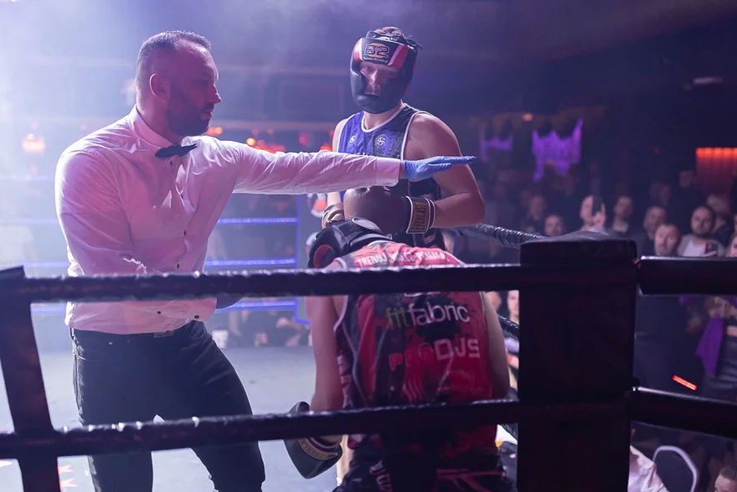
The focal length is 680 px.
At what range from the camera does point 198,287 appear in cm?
92

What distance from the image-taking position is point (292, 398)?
191 inches

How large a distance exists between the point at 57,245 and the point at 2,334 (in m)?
6.44

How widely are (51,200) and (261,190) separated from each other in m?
5.51

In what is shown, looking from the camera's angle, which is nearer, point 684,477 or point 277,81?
point 684,477

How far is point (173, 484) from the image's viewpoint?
331 cm

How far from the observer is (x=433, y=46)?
758cm

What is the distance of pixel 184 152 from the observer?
5.72 ft

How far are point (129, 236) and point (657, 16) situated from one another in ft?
16.0

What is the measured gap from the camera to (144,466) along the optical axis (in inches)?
62.9

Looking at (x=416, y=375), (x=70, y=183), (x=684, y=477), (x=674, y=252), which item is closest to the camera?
(x=416, y=375)

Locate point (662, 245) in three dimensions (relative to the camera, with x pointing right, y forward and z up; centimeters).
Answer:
(185, 430, 1)

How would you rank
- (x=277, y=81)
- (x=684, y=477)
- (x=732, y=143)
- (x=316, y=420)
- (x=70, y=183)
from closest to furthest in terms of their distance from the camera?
(x=316, y=420), (x=70, y=183), (x=684, y=477), (x=732, y=143), (x=277, y=81)

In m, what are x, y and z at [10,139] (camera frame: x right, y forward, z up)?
(-3.58, 6.75, 1.06)

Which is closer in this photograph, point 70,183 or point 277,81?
point 70,183

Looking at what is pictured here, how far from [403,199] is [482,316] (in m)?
0.88

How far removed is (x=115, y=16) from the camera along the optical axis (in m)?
6.84

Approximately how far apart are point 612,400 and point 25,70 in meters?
7.12

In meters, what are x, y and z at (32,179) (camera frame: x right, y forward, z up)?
(-3.23, 6.50, 0.64)

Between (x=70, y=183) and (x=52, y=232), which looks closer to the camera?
(x=70, y=183)

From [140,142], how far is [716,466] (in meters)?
2.99

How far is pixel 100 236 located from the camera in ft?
5.19

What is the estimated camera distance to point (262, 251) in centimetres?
715
